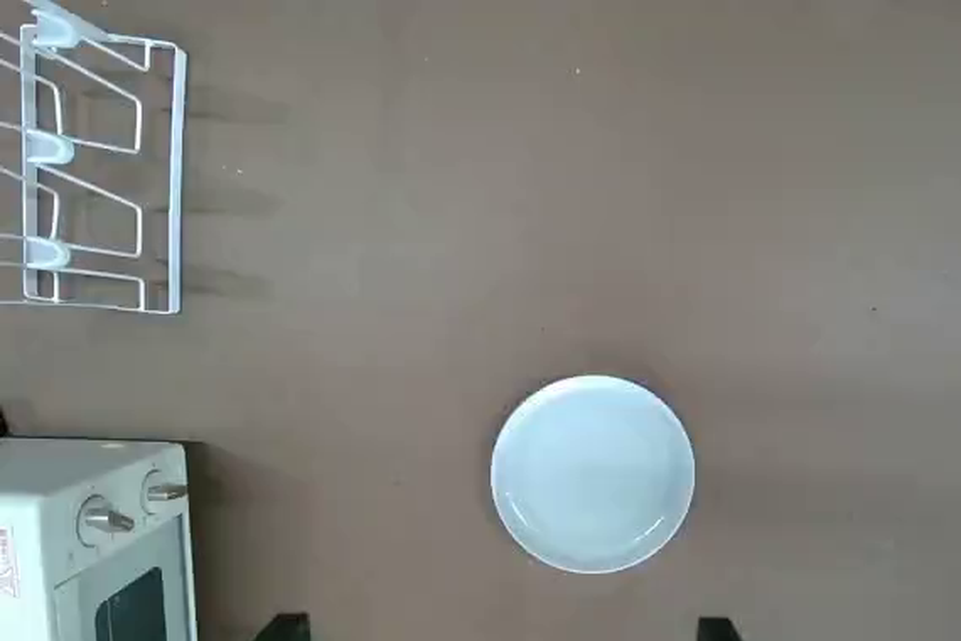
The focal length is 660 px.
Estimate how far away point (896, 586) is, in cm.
63.0
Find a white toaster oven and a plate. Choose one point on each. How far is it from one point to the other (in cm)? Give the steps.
White toaster oven: pixel (98, 640), depth ≈ 47.3 cm
Plate: pixel (594, 454), depth ≈ 60.0 cm
Difference in the image plane ≈ 39.3 cm
Depth difference = 60.0 - 47.3 = 12.7 cm
Total distance = sqrt(difference in the image plane^2 + depth difference^2) = sqrt(39.3^2 + 12.7^2) = 41.3 cm
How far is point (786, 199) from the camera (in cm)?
57.5
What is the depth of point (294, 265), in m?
0.586
